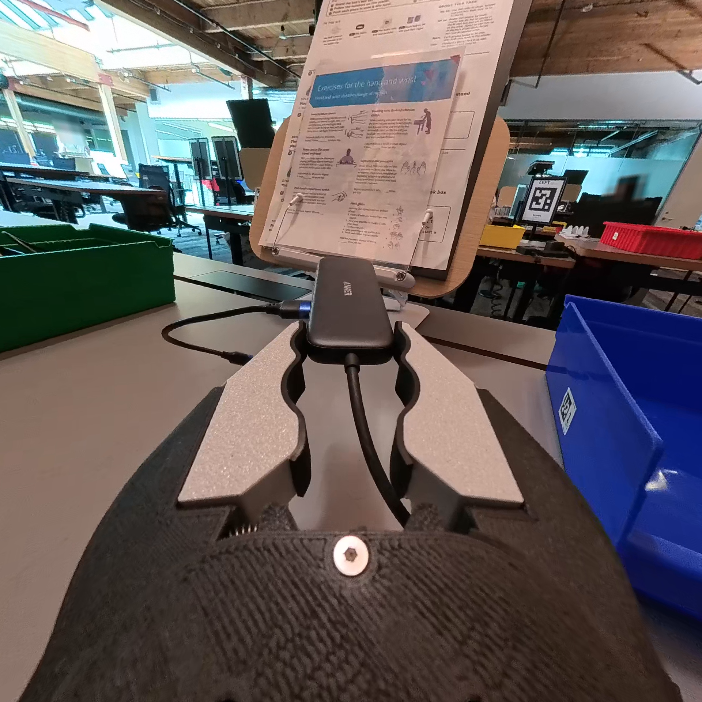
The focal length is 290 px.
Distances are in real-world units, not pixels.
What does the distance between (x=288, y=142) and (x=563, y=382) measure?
0.495 metres

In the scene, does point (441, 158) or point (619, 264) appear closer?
point (441, 158)

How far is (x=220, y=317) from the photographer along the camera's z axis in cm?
46.0

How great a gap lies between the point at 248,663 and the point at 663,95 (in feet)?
26.775

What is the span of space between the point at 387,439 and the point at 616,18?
23.105 ft

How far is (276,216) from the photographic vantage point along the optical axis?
449mm

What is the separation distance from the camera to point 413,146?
0.386 meters

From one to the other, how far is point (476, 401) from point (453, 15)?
55.8cm

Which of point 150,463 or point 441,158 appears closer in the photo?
point 150,463

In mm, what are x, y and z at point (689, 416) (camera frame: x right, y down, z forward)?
(376, 73, 328)

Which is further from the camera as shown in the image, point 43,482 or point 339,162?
point 339,162

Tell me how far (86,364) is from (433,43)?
23.12 inches

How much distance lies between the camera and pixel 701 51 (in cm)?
426.2

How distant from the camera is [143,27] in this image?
4.474m

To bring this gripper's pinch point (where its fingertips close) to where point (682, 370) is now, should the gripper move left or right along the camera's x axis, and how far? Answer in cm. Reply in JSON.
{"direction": "right", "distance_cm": 37.0}

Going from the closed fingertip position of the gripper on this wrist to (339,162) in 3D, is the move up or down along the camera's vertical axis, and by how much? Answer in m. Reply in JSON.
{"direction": "up", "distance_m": 0.254}

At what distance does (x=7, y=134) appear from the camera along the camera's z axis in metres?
4.522

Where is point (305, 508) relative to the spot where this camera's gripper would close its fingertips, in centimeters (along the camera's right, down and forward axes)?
(-3.1, 12.1, 4.8)

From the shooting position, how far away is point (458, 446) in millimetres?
73

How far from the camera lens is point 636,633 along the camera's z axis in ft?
0.147

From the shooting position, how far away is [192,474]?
0.218 feet

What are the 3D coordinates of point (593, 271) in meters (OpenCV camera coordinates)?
(1.159, -0.382, 1.409)

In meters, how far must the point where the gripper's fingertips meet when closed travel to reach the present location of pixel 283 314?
0.038

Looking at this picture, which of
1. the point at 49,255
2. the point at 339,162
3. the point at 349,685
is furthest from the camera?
the point at 339,162

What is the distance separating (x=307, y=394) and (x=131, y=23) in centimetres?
771.3

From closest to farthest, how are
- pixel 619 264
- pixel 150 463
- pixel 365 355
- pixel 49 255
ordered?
pixel 150 463
pixel 365 355
pixel 49 255
pixel 619 264

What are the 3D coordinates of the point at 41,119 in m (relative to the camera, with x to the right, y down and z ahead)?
(-5.138, -3.835, 4.884)
